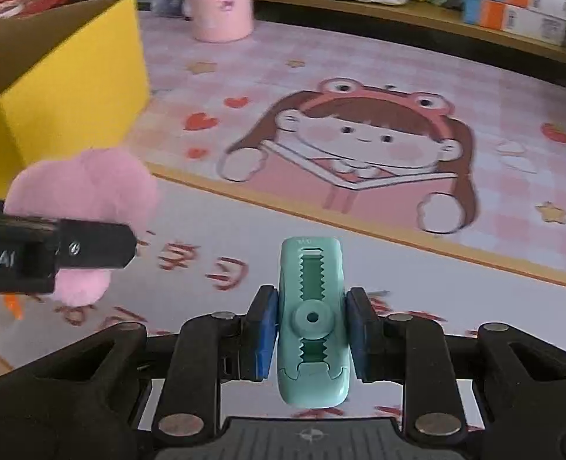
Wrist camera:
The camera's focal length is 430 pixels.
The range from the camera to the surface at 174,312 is 251 millimeters.
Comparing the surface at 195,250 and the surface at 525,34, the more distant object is the surface at 525,34.
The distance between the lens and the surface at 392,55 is 503 millimeters.
